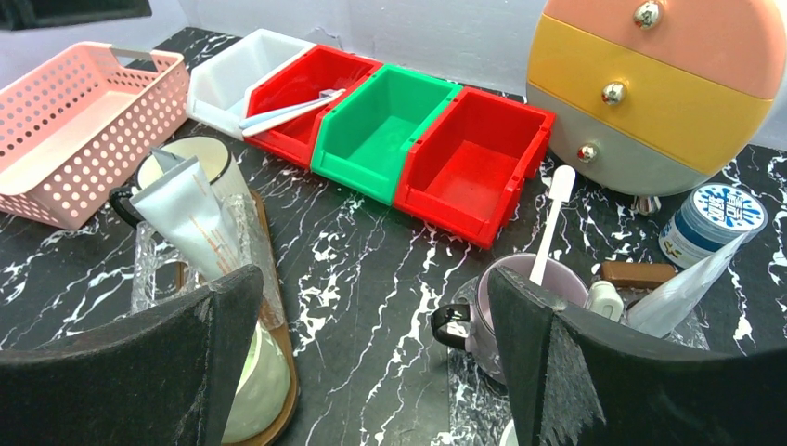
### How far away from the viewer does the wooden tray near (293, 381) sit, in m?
0.338 m

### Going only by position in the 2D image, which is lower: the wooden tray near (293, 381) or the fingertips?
the wooden tray near (293, 381)

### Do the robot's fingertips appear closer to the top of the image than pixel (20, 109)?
no

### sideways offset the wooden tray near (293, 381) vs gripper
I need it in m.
0.076 m left

